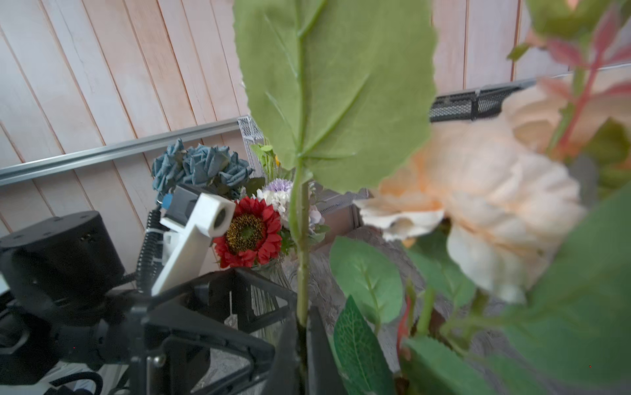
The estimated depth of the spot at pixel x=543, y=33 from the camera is 87 mm.
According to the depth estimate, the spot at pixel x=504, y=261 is 60 mm from the camera.
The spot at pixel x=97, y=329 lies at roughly 176 mm from the camera.
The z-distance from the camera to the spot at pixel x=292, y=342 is 71 mm.
